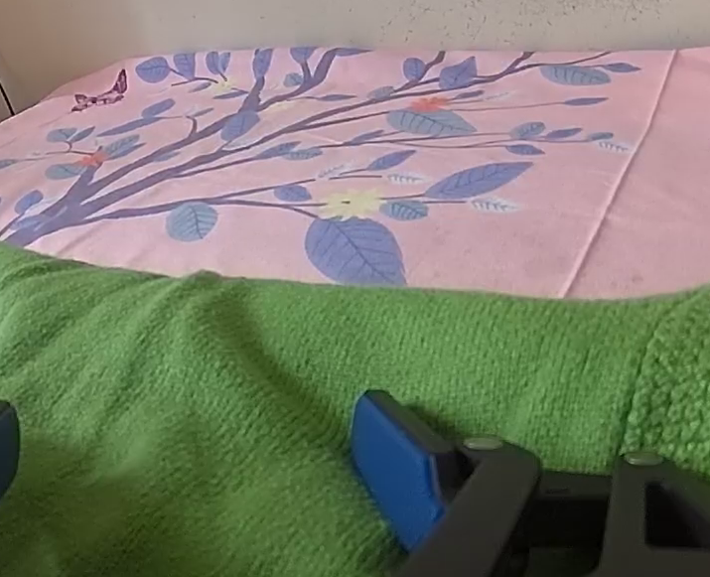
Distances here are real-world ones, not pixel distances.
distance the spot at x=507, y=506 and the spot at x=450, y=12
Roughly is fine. About 49 centimetres
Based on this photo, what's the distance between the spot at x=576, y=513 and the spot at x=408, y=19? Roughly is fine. About 50 centimetres
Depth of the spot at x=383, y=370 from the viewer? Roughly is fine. About 14 centimetres
